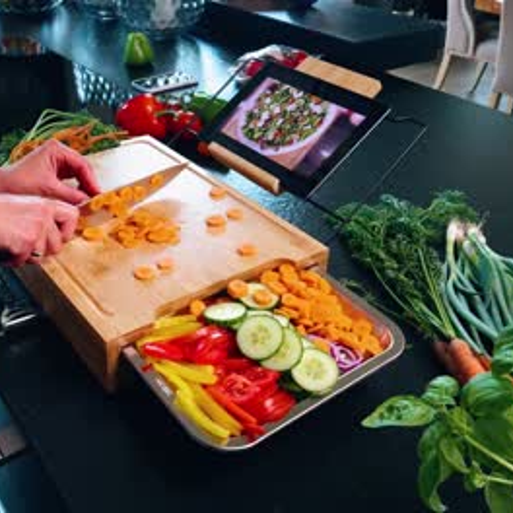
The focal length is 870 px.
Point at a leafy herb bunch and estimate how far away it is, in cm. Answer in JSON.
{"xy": [407, 251], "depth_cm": 119.9}
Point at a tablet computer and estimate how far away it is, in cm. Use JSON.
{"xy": [294, 125], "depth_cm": 124.6}
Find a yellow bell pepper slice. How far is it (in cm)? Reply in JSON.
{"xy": [170, 333], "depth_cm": 101.4}
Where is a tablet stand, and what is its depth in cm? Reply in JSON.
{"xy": [337, 80], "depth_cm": 125.4}
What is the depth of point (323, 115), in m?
1.218
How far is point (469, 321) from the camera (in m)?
1.084
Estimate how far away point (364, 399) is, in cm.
102.8
